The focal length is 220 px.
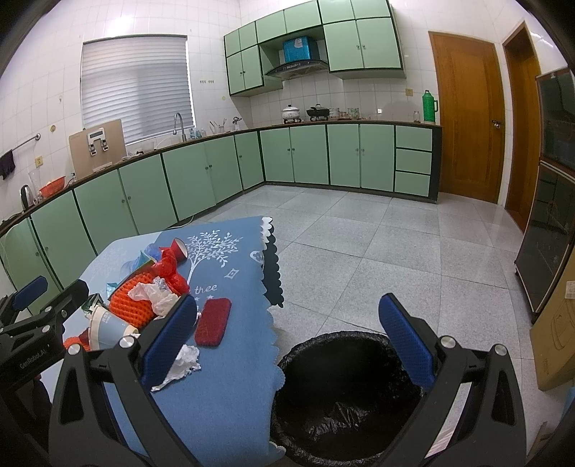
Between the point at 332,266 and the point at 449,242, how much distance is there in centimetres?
88.8

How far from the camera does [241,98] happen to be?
2.790 meters

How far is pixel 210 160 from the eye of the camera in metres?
2.087

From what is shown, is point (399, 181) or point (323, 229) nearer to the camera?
point (323, 229)

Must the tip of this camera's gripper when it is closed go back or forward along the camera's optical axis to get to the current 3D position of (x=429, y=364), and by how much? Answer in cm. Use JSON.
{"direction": "back", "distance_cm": 7.1}

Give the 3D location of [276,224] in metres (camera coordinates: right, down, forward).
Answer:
(-0.102, -0.087, 1.778)

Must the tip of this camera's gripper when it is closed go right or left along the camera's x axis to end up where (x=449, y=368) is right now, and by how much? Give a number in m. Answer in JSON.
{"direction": "right", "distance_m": 0.054}

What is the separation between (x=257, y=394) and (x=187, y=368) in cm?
9.7

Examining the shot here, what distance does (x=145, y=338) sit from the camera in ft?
0.224

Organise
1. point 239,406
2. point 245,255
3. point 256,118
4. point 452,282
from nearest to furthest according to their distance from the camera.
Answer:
point 239,406, point 245,255, point 452,282, point 256,118

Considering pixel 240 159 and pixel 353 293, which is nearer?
pixel 353 293

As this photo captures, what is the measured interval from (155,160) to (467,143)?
10.479 feet

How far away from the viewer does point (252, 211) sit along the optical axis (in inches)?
82.22

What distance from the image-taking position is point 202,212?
219.5 cm

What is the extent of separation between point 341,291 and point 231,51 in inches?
128.76

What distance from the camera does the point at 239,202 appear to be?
237.3cm

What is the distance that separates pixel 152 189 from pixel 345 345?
187.8 cm

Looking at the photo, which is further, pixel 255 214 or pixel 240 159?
pixel 240 159

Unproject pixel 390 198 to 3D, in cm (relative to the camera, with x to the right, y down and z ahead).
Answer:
(102.5, -36.9, 202.7)

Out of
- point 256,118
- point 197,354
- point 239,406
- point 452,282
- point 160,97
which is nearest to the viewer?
point 239,406

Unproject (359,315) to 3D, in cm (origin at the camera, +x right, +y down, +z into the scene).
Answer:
(30.7, 34.9, 88.2)

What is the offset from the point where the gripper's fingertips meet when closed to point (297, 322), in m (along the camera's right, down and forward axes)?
(0.034, 0.338, 0.769)

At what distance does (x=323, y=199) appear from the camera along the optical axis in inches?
85.20

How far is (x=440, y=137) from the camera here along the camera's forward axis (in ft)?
4.913

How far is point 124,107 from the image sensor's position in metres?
1.513

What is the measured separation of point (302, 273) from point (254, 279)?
0.837m

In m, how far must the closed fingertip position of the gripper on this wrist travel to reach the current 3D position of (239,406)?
0.171
